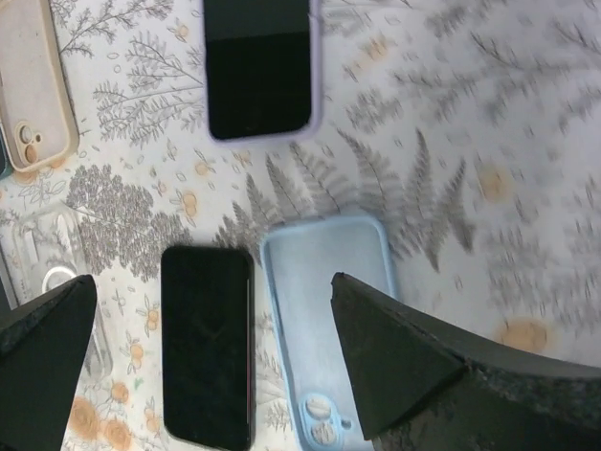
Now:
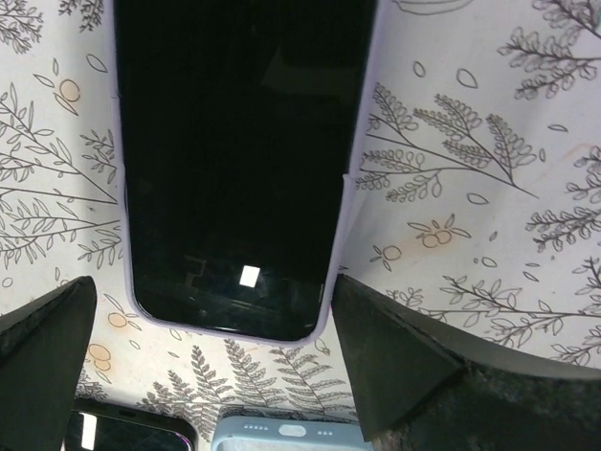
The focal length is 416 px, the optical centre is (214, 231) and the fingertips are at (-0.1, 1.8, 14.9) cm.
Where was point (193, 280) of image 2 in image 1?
[240, 106]
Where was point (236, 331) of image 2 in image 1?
[267, 133]
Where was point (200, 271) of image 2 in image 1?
[243, 99]
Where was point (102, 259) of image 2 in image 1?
[194, 125]
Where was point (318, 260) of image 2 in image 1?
[304, 72]
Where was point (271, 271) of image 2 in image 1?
[280, 87]
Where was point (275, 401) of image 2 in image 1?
[304, 211]
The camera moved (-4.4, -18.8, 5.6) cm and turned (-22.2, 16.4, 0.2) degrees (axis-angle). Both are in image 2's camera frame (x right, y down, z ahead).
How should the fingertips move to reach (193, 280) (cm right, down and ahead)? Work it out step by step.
Match in image 1: (240, 106)
Lens distortion: small
Without the rotation = (240, 106) rotated by (22.2, -16.4, -0.2) degrees = (109, -113)
Parallax in y = -113 - 280 = -393 px
Pixels from centre = -113 - 231 = -344 px
Depth = (focal length × move down - pixels from centre × move ahead) / parallax = (416 × (-18.8) - (-344) × 5.6) / (-393) = (-7820.8 - (-1926.4)) / (-393) = -5894.4 / (-393) = 15.0 cm
Right of the camera = (x - centre x) × depth / focal length = (193 - 214) × 15.0 / 416 = -0.8 cm
Down from the camera = (y - centre y) × depth / focal length = (280 - 231) × 15.0 / 416 = 1.8 cm
From the fingertips = (right, down, depth) - fingertips = (-0.8, 1.8, 15.0) - (-0.1, 1.8, 14.9) = (-0.7, 0.0, 0.1) cm
Between the fingers? yes
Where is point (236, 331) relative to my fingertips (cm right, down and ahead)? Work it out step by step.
Match in image 1: (267, 133)
Lens distortion: small
Without the rotation = (267, 133) rotated by (22.2, -16.4, -0.2) degrees = (143, -67)
Parallax in y = -67 - 331 = -398 px
Pixels from centre = -67 - 231 = -298 px
Depth = (focal length × move down - pixels from centre × move ahead) / parallax = (416 × (-18.8) - (-298) × 5.6) / (-398) = (-7820.8 - (-1668.8)) / (-398) = -6152 / (-398) = 15.5 cm
Right of the camera = (x - centre x) × depth / focal length = (236 - 214) × 15.5 / 416 = 0.8 cm
Down from the camera = (y - centre y) × depth / focal length = (331 - 231) × 15.5 / 416 = 3.7 cm
From the fingertips = (right, down, depth) - fingertips = (0.8, 3.7, 15.5) - (-0.1, 1.8, 14.9) = (0.9, 1.9, 0.6) cm
Between the fingers? maybe
